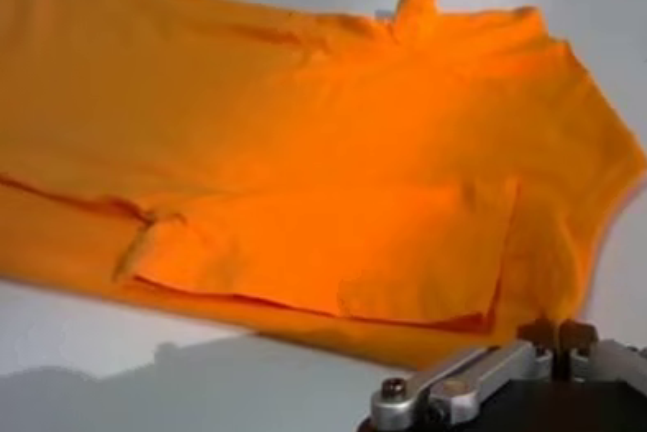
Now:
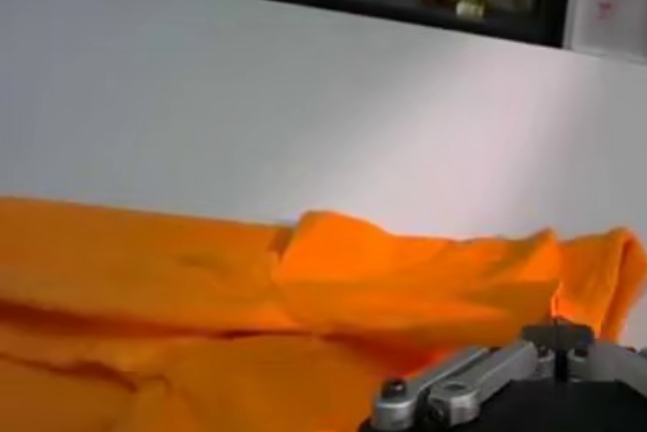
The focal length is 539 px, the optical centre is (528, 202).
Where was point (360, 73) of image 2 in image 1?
out of view
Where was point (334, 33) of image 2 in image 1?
out of view
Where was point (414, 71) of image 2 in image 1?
out of view
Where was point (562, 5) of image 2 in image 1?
out of view
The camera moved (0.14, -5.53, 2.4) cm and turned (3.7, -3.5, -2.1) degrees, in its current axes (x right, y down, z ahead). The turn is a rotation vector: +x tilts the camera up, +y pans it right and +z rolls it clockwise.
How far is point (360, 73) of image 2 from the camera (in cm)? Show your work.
Match in image 1: out of view, so can't triangulate
Depth: about 53.1 cm
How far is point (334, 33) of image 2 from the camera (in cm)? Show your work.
Match in image 1: out of view, so can't triangulate
Depth: about 60.4 cm
